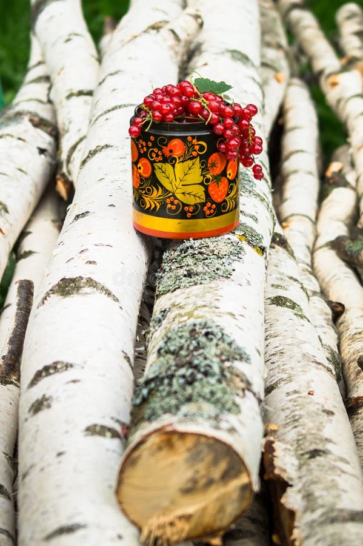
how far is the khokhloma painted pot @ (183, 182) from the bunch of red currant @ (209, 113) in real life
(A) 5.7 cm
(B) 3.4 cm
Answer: A
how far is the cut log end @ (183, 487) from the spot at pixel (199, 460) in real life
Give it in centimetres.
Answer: 2.1 cm.
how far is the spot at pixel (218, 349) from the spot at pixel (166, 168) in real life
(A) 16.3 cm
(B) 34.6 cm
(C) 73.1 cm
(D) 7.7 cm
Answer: A
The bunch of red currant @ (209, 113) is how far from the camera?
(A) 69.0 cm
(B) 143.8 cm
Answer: A
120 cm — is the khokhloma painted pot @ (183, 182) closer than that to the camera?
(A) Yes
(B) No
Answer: A
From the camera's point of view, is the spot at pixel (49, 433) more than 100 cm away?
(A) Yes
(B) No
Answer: B
